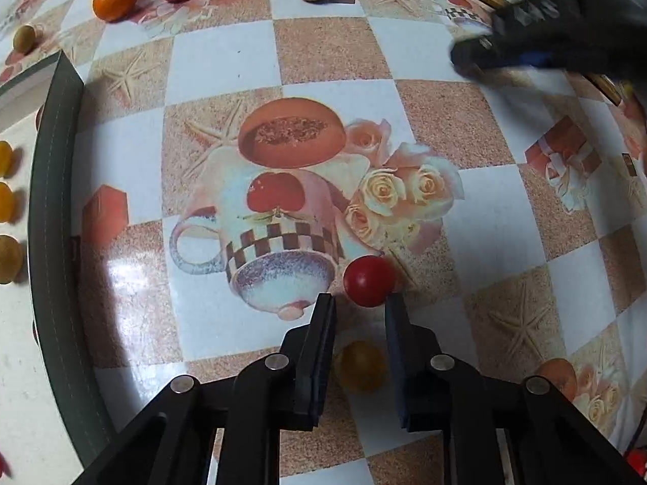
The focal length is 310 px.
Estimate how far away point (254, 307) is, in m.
0.122
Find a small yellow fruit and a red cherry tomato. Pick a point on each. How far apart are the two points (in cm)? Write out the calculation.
Small yellow fruit: at (361, 364), depth ~ 11.7 cm
Red cherry tomato: at (369, 281), depth ~ 12.4 cm
Difference in the image plane ~ 3.4 cm
Depth difference = 12.4 - 11.7 = 0.7 cm
Distance = sqrt(difference in the image plane**2 + depth difference**2) = sqrt(3.4**2 + 0.7**2) = 3.5 cm
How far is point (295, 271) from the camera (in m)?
0.130
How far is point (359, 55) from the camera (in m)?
0.173
